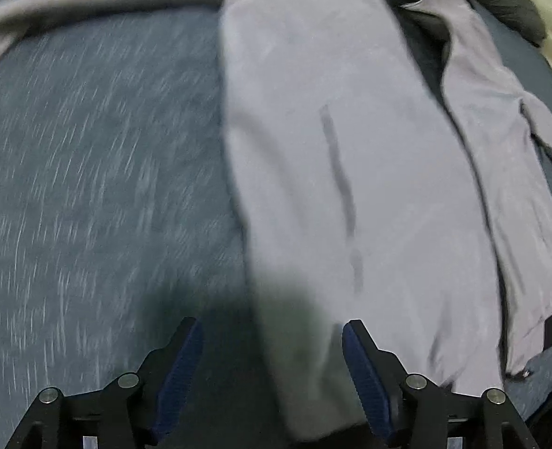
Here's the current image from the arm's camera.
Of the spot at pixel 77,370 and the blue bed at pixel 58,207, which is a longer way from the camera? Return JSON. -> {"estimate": "blue bed at pixel 58,207"}
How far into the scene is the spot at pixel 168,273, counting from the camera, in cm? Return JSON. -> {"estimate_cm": 14.7}
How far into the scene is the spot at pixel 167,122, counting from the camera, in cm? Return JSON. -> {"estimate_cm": 17.2}
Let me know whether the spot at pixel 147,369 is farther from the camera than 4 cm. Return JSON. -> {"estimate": true}
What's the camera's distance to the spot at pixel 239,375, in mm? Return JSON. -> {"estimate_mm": 137}
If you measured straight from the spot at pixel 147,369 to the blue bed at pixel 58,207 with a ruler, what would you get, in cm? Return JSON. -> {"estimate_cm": 12.5}
